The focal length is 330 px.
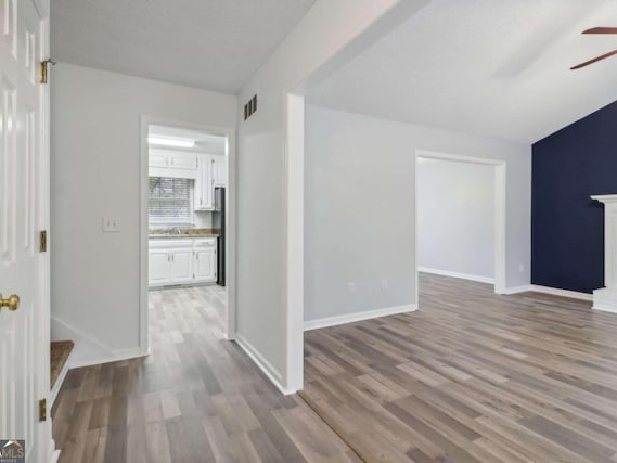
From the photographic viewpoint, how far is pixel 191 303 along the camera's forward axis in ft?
15.7

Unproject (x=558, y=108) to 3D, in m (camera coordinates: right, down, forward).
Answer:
(3.53, -1.73, 4.74)

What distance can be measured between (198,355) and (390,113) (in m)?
3.43

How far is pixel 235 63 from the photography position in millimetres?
2710

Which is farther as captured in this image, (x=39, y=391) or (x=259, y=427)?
(x=259, y=427)

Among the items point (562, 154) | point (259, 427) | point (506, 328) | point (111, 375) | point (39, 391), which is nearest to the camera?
point (39, 391)

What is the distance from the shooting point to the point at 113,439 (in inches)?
70.6

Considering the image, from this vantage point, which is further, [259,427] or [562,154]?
[562,154]

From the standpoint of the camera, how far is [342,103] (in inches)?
148

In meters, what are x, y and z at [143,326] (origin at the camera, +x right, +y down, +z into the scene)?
(-1.49, 0.86, 2.96)

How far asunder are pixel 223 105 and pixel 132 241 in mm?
1573

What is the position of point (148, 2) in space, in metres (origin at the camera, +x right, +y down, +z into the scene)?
(-0.97, -1.39, 1.99)

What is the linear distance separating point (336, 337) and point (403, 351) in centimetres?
70

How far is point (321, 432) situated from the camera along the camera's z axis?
1893mm

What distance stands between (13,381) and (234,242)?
2.29m

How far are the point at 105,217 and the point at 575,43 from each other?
4.78m

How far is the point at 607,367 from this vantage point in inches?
108

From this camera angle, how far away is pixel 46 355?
1.55m

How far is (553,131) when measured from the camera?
5.42 meters

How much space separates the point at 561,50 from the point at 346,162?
2.41m

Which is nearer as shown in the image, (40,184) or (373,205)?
(40,184)

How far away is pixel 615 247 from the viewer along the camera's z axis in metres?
4.65

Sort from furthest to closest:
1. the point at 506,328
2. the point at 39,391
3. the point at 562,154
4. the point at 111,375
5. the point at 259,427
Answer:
the point at 562,154, the point at 506,328, the point at 111,375, the point at 259,427, the point at 39,391
